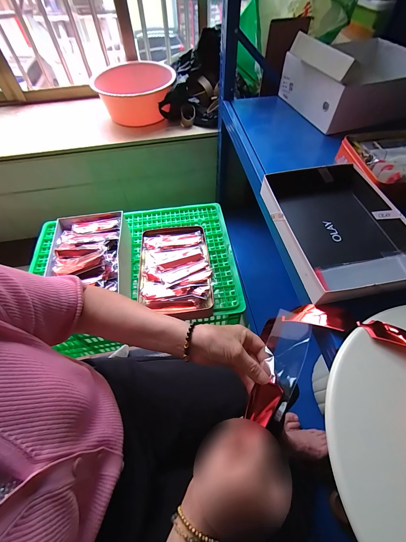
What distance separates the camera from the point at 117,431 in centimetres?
32.3

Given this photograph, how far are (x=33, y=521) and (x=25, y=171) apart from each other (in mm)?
1301

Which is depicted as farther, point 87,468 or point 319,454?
point 319,454

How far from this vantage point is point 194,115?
1.035 m

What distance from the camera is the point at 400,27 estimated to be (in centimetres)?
81.8

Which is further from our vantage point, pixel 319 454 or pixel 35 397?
pixel 319 454

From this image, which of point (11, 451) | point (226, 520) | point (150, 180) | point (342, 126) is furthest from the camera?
point (150, 180)

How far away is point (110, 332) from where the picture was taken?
351mm

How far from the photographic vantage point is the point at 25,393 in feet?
0.700

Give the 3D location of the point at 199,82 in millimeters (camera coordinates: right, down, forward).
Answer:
(-16, -793, 1024)

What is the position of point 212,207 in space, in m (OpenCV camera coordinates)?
(0.034, -0.237, 0.902)

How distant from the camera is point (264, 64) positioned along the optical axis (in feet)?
2.868

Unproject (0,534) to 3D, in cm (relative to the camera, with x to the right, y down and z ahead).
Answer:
(-14.3, 18.5, 16.6)

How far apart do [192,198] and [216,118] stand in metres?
0.386

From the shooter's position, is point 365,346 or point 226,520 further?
point 365,346

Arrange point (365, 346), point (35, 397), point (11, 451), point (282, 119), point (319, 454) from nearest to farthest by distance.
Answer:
point (11, 451) < point (35, 397) < point (365, 346) < point (319, 454) < point (282, 119)

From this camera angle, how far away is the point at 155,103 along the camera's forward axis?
3.324ft

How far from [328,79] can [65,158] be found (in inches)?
40.26

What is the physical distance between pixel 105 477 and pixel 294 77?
3.500 ft

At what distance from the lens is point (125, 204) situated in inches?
51.03

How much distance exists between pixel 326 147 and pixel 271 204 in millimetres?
276

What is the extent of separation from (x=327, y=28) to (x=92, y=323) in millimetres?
1161

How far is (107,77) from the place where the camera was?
3.504ft
